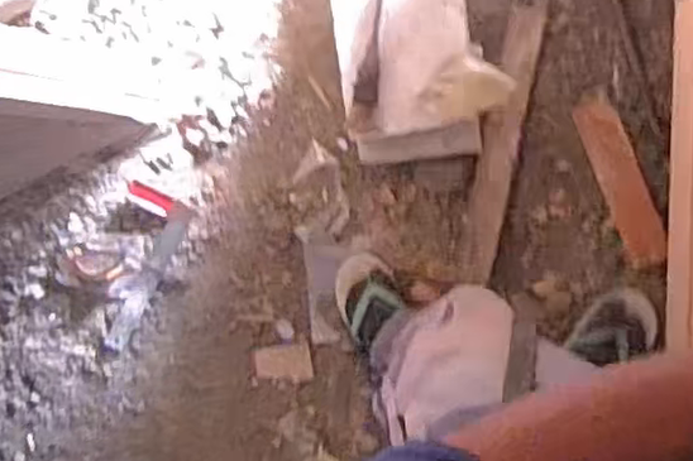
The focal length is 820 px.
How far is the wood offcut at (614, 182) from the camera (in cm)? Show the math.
Edge pixels: (587, 97), (655, 267)
Physical span: about 31.4 cm
Apparent span = sqrt((655 - 587)^2 + (267 - 97)^2) = 183 px
Depth = focal length * physical span / apparent span = 820 * 31.4 / 183 = 140.7 cm
